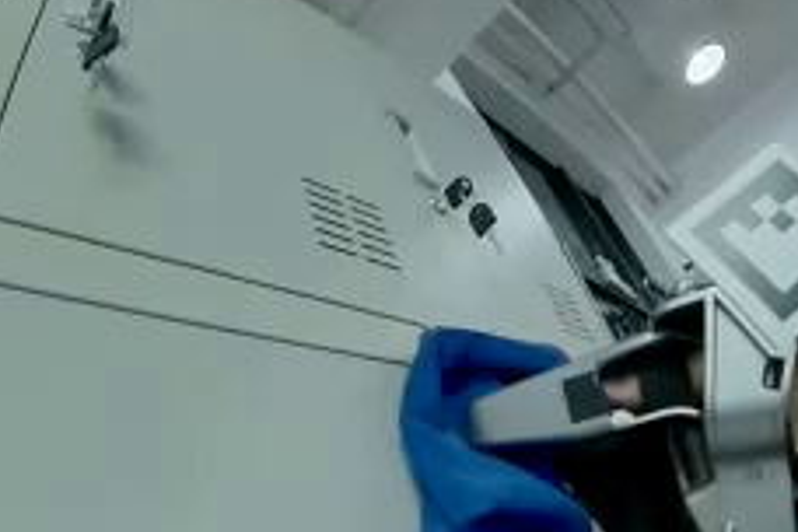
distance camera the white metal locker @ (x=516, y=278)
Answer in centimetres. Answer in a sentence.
From the look of it, the white metal locker @ (x=516, y=278) is 46 centimetres from the camera.
